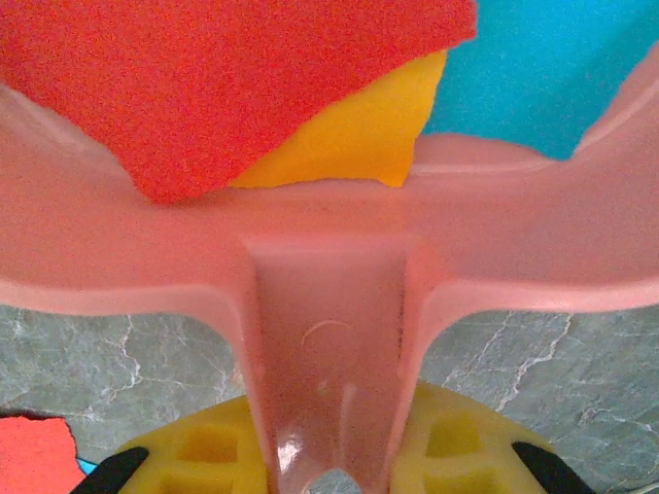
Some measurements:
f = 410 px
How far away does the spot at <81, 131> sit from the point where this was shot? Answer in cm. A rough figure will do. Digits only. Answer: 7
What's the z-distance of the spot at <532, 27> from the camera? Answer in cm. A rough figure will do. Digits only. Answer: 7
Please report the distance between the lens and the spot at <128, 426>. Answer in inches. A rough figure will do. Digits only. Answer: 5
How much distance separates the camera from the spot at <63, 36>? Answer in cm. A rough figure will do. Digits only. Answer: 6
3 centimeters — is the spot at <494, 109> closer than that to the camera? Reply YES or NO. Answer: NO
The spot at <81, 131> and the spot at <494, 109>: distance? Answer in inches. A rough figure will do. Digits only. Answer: 3
